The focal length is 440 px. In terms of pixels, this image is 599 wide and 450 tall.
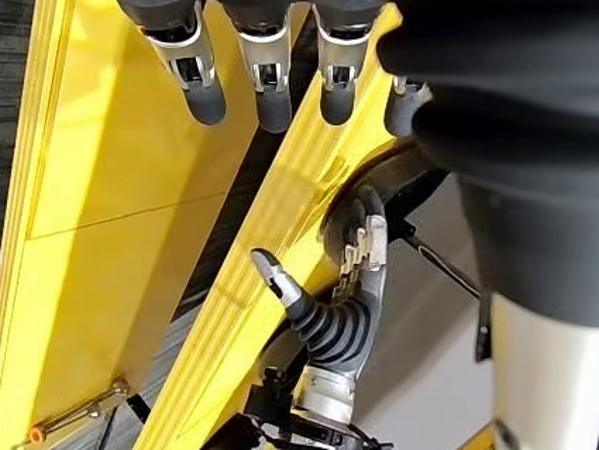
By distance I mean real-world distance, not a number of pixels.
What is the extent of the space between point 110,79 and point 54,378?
78.6 centimetres

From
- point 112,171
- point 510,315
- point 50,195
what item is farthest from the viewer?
point 112,171

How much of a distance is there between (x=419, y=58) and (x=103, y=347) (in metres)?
1.253

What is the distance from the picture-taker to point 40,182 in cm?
65.2

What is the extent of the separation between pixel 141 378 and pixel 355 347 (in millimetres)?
1411

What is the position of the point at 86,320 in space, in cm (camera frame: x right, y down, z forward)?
(-48.2, 21.7, 100.1)

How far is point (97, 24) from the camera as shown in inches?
21.90

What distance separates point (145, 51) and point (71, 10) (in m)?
0.130

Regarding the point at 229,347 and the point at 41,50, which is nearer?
the point at 229,347

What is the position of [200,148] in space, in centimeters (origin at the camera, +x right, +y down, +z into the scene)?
(-20.4, -15.7, 90.7)

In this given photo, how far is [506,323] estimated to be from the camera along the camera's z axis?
0.076m

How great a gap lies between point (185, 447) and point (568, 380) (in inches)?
27.01

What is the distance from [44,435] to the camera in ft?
3.748

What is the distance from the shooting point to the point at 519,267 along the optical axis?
0.066 m

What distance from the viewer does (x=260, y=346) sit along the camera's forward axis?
0.594 metres

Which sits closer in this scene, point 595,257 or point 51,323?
point 595,257

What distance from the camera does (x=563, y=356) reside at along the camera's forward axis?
0.229ft

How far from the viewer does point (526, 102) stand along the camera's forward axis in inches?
2.13

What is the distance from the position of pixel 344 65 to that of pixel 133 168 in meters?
0.715

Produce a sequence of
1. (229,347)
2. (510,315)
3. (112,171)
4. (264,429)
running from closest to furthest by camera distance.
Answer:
(510,315) → (264,429) → (229,347) → (112,171)

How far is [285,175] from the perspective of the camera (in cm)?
37.9

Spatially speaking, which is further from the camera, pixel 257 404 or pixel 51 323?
pixel 51 323

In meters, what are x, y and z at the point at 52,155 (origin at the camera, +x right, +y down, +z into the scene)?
(-0.358, -0.100, 0.638)
